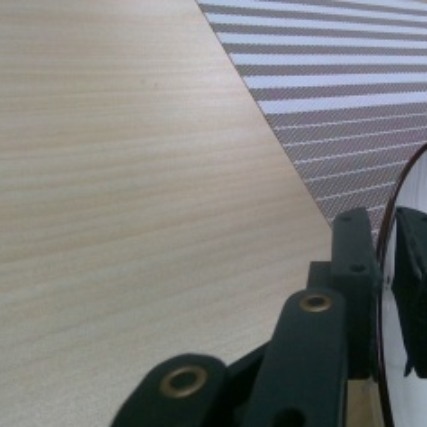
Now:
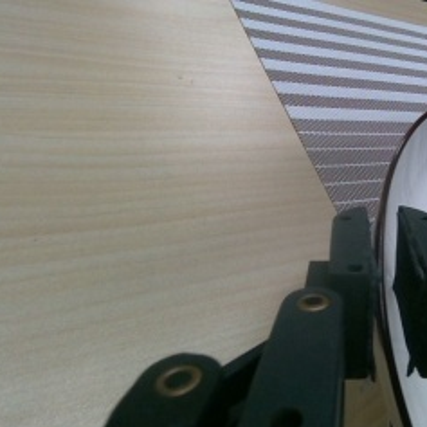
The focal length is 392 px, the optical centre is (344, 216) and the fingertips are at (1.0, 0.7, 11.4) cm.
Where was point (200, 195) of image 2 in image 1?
[171, 204]
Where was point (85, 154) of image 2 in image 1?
[45, 172]
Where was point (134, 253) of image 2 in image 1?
[102, 272]
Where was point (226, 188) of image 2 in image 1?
[197, 193]
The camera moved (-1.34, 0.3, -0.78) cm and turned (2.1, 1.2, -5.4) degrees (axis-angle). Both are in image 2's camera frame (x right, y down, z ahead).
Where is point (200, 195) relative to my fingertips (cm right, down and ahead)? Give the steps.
Same point in image 1: (171, 204)
Lens distortion: small
With the camera's turn undone = (171, 204) rotated by (-2.1, -1.2, 5.4) degrees = (163, 202)
Shift in x = 163 - 200 = -37 px
Pixels from centre = 163 - 344 = -181 px
Depth = (focal length * move right - pixels from centre * move ahead) / shift = (392 * (-1.34) - (-181) * (-0.78)) / (-37) = (-525.28 - 141.18) / (-37) = -666.46 / (-37) = 18.0 cm
Right of the camera = (x - centre x) * depth / focal length = (200 - 344) * 18.0 / 392 = -6.6 cm
Down from the camera = (y - centre y) * depth / focal length = (195 - 216) * 18.0 / 392 = -1.0 cm
From the fingertips = (right, down, depth) - fingertips = (-6.6, -1.0, 18.0) - (1.0, 0.7, 11.4) = (-7.6, -1.7, 6.6) cm
Would the fingertips close on that exact spot? no
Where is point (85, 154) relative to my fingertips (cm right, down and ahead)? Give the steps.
Same point in image 1: (45, 172)
Lens distortion: small
With the camera's turn undone = (45, 172) rotated by (-2.1, -1.2, 5.4) degrees = (38, 157)
Shift in x = 38 - 85 = -47 px
Pixels from centre = 38 - 344 = -306 px
Depth = (focal length * move right - pixels from centre * move ahead) / shift = (392 * (-1.34) - (-306) * (-0.78)) / (-47) = (-525.28 - 238.68) / (-47) = -763.96 / (-47) = 16.3 cm
Right of the camera = (x - centre x) * depth / focal length = (85 - 344) * 16.3 / 392 = -10.8 cm
Down from the camera = (y - centre y) * depth / focal length = (154 - 216) * 16.3 / 392 = -2.6 cm
From the fingertips = (right, down, depth) - fingertips = (-10.8, -2.6, 16.3) - (1.0, 0.7, 11.4) = (-11.8, -3.3, 4.9) cm
Would the fingertips close on that exact spot? no
